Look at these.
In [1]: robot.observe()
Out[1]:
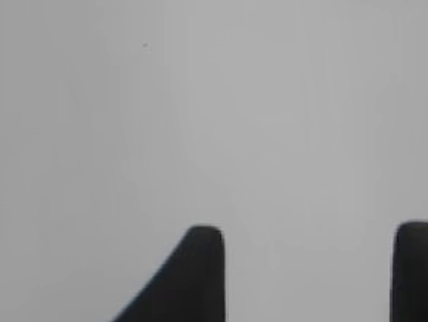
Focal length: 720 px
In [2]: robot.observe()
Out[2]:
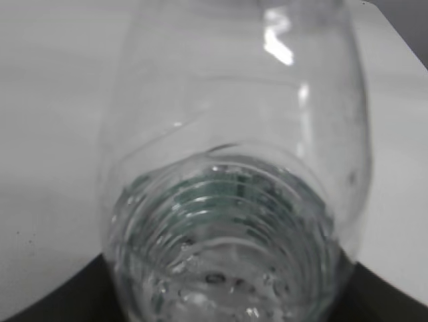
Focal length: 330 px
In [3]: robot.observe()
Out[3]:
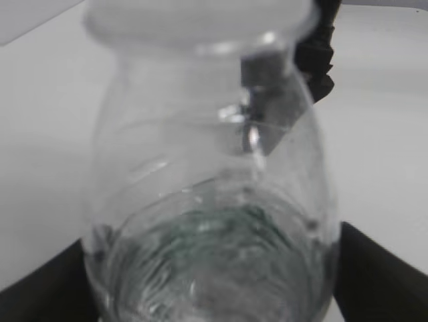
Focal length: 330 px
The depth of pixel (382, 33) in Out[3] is 14.2 inches.
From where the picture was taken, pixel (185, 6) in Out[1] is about 18.9 inches away.
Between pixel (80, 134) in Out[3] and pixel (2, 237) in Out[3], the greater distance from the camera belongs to pixel (80, 134) in Out[3].
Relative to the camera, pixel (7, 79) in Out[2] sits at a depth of 9.5 inches.
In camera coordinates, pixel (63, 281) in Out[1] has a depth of 15.0 inches.
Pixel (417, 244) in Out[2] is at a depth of 6.6 inches.
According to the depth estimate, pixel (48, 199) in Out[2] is 6.8 inches from the camera.
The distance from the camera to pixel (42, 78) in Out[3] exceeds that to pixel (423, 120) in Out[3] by 2.4 inches.
